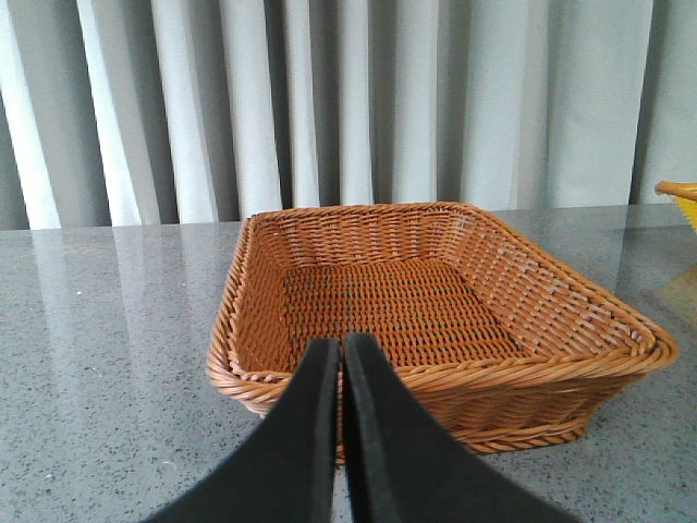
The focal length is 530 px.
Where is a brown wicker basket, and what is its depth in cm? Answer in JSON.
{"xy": [435, 377], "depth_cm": 24.4}
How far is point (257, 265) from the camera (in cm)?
44.0
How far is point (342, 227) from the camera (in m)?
0.55
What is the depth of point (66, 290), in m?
0.53
